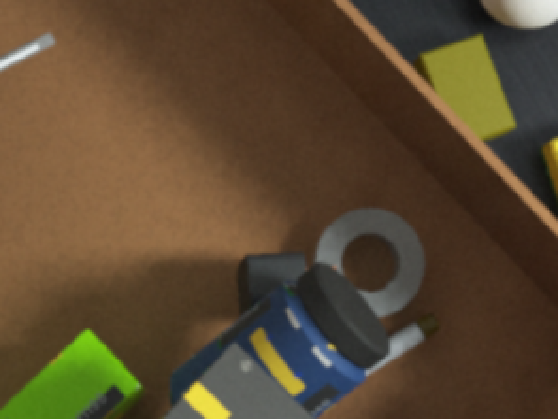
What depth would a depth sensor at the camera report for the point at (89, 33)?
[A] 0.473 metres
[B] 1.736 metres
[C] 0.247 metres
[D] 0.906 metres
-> D
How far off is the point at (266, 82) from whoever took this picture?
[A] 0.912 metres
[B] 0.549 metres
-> A
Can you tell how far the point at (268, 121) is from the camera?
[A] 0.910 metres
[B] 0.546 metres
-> A
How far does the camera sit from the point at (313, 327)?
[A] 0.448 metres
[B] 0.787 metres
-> B
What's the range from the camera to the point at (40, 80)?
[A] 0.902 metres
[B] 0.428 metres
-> A
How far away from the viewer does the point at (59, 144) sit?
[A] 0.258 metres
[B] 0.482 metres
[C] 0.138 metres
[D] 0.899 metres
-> D
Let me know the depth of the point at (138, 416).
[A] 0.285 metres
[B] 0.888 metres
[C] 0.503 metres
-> B
